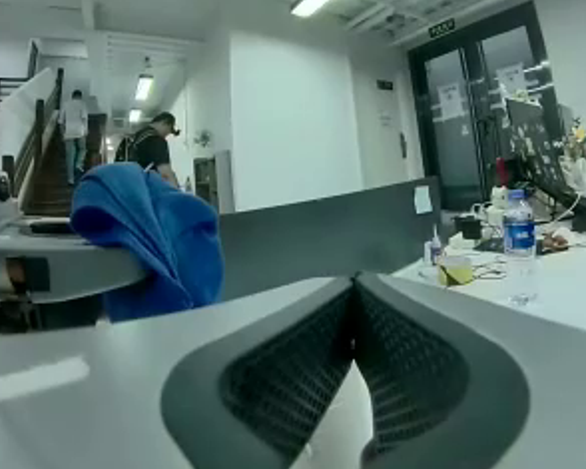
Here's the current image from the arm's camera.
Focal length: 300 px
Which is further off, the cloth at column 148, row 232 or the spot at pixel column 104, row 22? The spot at pixel column 104, row 22 is the farther one.
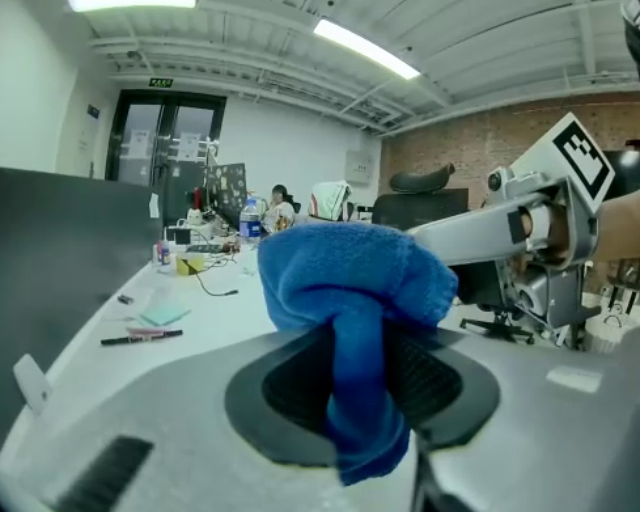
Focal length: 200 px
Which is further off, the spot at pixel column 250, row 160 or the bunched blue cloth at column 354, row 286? The spot at pixel column 250, row 160 is the farther one.
